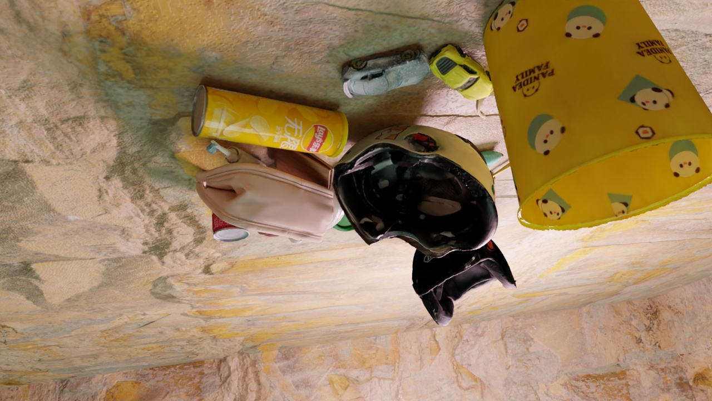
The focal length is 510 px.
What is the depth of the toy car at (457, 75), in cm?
70.6
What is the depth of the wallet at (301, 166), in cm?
83.9
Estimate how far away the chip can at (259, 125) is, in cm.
72.5
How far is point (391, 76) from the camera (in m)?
0.672
